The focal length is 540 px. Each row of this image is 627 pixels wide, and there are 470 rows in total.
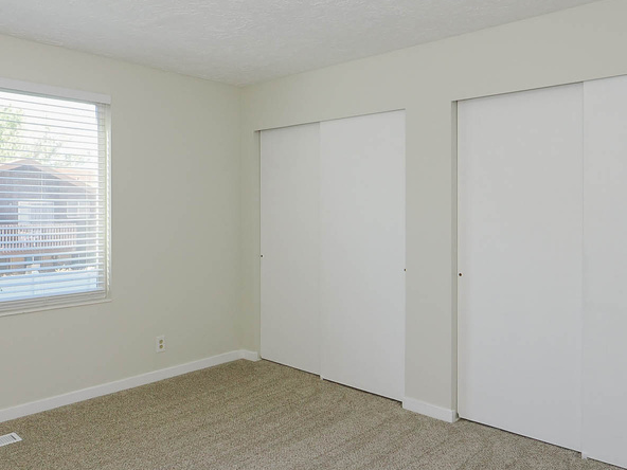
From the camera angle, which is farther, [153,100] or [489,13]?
[153,100]

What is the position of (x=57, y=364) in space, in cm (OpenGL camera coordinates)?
(-187, -94, -383)

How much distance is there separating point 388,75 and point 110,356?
3.03 meters

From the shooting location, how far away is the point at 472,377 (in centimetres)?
384

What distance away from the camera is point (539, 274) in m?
3.53

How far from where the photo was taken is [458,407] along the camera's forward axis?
12.8 feet

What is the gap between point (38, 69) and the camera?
363 centimetres

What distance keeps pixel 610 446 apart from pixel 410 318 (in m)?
1.36

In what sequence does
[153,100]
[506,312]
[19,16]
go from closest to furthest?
[19,16] → [506,312] → [153,100]

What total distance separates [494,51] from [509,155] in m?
0.67

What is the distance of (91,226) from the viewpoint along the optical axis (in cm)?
407

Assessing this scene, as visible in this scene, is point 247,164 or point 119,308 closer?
point 119,308

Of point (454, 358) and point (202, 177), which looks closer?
point (454, 358)

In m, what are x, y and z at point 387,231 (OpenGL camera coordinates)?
(0.55, 0.04, -4.22)

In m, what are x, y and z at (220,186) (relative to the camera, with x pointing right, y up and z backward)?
(-0.88, 0.46, -5.00)

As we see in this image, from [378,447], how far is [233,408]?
3.62 feet

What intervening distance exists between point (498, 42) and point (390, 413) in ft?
8.55

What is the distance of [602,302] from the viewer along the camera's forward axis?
10.7ft

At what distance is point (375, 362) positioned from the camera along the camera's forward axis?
434 cm

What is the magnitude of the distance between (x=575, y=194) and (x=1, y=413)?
12.9ft

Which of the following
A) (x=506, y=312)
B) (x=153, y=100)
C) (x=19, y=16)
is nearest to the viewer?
(x=19, y=16)

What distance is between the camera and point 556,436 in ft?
11.5

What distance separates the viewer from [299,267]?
4852mm
